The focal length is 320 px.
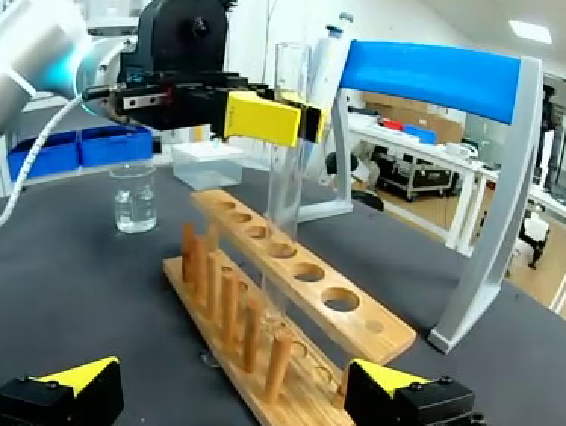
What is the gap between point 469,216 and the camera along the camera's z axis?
1.677 meters

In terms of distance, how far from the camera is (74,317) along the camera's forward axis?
9.22 inches

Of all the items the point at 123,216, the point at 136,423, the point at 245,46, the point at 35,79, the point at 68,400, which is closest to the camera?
the point at 68,400

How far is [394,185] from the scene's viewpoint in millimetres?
3406

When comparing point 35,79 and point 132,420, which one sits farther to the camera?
point 35,79

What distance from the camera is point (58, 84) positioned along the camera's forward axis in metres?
0.255

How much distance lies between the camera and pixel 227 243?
1.316ft

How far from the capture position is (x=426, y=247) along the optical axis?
44.5 cm

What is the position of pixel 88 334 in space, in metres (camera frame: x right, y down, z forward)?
(-0.164, 0.101, 0.220)

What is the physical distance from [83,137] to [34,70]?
1948 millimetres

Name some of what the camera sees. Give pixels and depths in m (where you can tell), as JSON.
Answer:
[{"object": "rack", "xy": [300, 285], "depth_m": 0.182}, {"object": "glass beaker", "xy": [132, 196]}, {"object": "tube", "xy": [285, 185], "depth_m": 0.195}, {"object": "white tip box", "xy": [208, 162], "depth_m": 0.564}]

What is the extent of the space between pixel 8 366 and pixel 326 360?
0.851ft

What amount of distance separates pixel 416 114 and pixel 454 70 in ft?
10.188

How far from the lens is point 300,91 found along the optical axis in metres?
0.170

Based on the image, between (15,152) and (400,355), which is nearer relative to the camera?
(400,355)

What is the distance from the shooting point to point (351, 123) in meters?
2.231

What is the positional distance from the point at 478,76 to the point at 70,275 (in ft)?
1.542

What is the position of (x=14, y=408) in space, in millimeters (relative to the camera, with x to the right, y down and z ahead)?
(-66, 48, 47)
